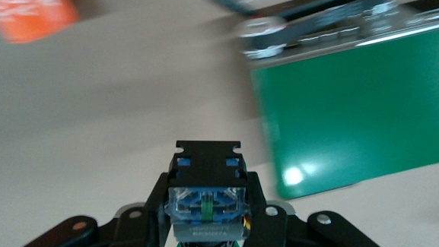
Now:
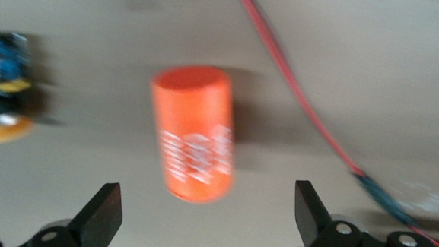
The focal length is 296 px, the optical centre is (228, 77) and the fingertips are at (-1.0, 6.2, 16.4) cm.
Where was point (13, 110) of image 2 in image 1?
out of view
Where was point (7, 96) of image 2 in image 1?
out of view
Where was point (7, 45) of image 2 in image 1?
out of view
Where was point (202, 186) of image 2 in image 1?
[31, 20]
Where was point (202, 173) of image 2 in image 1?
[24, 6]
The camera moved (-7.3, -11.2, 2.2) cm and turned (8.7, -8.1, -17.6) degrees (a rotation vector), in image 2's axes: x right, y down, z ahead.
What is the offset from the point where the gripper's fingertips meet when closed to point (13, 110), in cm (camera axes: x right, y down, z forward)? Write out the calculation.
Same point in image 1: out of view, so can't triangulate
Estimated depth ≈ 22.3 cm
Right of the camera ≈ -16.4 cm
Down from the camera ≈ 2.6 cm
From the fingertips = (right, down, depth) - fingertips = (-16.4, 2.6, 22.3) - (-1.0, 6.2, 16.4) = (-15.4, -3.6, 5.9) cm
Between the fingers? no
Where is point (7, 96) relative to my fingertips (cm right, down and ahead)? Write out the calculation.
Same point in image 1: out of view, so can't triangulate
Estimated depth ≈ 21.7 cm
Right of the camera ≈ -16.4 cm
Down from the camera ≈ 1.4 cm
From the fingertips = (right, down, depth) - fingertips = (-16.4, 1.4, 21.7) - (-1.0, 6.2, 16.4) = (-15.4, -4.8, 5.3) cm
Between the fingers? no
